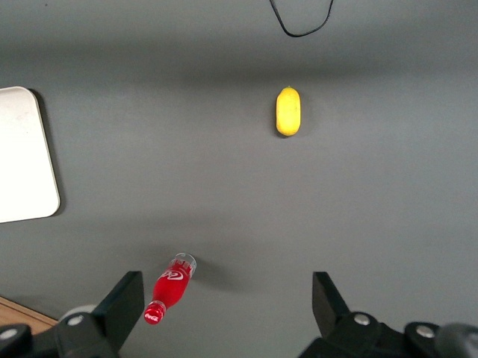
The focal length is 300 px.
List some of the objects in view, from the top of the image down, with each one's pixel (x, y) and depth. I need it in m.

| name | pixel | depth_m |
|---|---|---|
| yellow oblong object | [288, 107] | 0.508 |
| red soda bottle | [171, 286] | 0.491 |

